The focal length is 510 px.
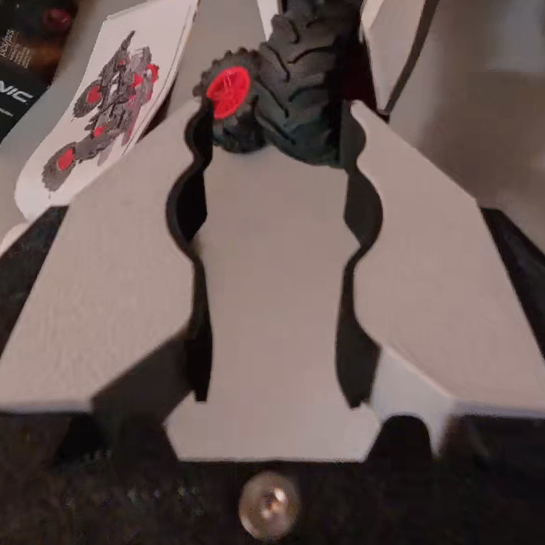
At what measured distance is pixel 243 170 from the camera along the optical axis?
0.877 feet

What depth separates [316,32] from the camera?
130 millimetres

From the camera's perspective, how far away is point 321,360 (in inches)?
8.58

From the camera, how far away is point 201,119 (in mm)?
120

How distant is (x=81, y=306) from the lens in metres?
0.08

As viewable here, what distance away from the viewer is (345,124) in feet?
0.40

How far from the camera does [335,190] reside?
0.23 meters

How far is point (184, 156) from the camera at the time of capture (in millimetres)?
106

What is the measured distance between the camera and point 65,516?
56 mm

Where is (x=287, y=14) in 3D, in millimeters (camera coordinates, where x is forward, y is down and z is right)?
(137, -78, 5)
